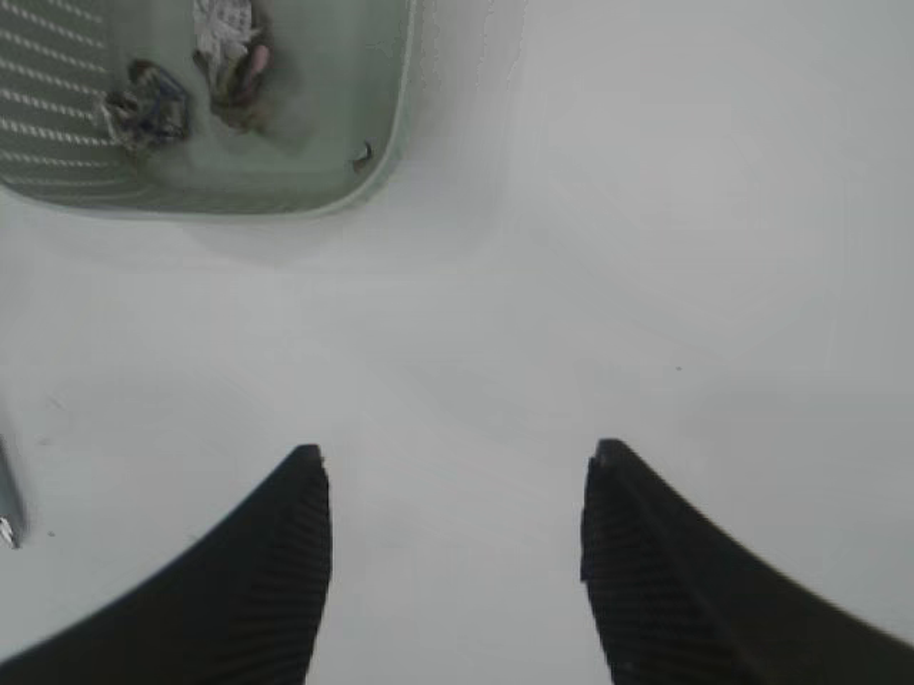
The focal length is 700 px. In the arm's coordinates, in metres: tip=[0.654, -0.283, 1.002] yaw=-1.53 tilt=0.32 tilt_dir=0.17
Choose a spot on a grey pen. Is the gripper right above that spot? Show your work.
Grey pen: at (10, 505)
Going straight down, the gripper lands at: (464, 321)
Offset right in the picture ≈ -0.211 m
Offset up in the picture ≈ -0.083 m
Picture right, in the arm's axes = (cos(yaw), sin(yaw)) = (cos(-1.53), sin(-1.53)) = (0.041, -0.999)
Picture up, in the arm's axes = (-sin(yaw), cos(yaw)) = (0.999, 0.041)
Move = offset right × picture right + offset up × picture up = -0.211 × (0.041, -0.999) + (-0.083) × (0.999, 0.041) = (-0.092, 0.207) m
Target = tip + move = (0.654, -0.283) + (-0.092, 0.207) = (0.562, -0.076) m
Length of the move = √((-0.092)² + 0.207²) = 0.227 m
Lined up (within 0.02 m)? 0.227 ≥ 0.02, so no
